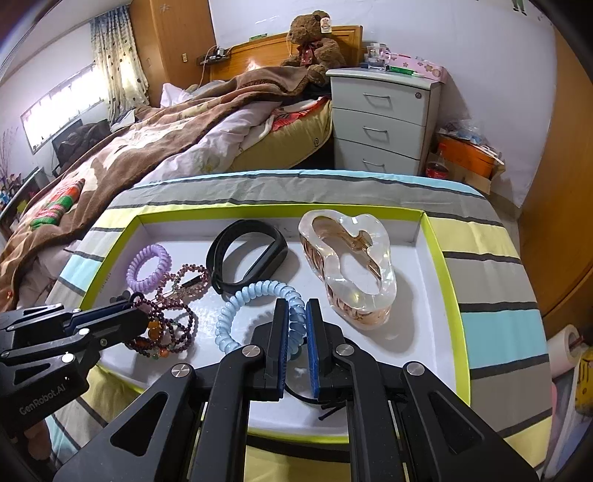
| the spot at pixel 115,277 or the spot at pixel 412,178 in front | The spot at pixel 115,277 |
| extra depth of the spot at pixel 341,87 over the spot at pixel 365,225 | 0.56 m |
| the spot at pixel 365,225 / the spot at pixel 396,392 distance | 0.10 m |
| straight-line distance the spot at pixel 412,178 to the spot at pixel 470,177 | 0.83 m |
